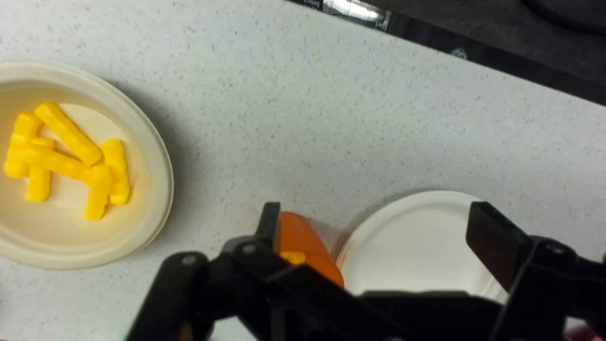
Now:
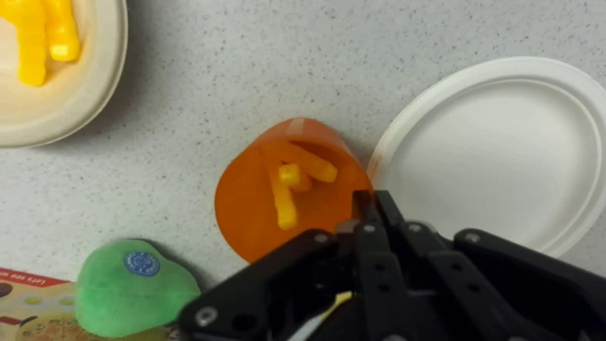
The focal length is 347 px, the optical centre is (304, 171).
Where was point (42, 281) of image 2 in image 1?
out of view
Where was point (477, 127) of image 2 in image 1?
[413, 229]
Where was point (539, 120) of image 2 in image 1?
[455, 223]
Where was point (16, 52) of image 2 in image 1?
[83, 196]
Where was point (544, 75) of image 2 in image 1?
[453, 201]
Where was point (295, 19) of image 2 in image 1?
[283, 168]
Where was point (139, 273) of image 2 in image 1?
out of view
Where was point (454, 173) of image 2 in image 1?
[399, 260]
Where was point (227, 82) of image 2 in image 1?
[235, 208]
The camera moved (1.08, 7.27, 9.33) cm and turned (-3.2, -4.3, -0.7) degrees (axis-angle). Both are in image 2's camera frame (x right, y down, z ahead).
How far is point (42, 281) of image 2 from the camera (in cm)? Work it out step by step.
In image 1: out of view, so can't triangulate
Estimated depth ≈ 27.2 cm
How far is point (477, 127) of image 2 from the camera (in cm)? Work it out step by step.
In image 1: (413, 229)
Lens distortion: small
Without the rotation = (413, 229) rotated by (3.2, 4.3, 0.7) degrees = (441, 212)
Parallax in y = 212 - 127 = 85 px
Pixels from centre = 212 - 171 = 41 px
Depth = (focal length · move down - pixels from centre · move ahead) / parallax = (347 · 7.27 - 41 · 9.33) / 85 = (2522.69 - 382.53) / 85 = 2140.16 / 85 = 25.2 cm
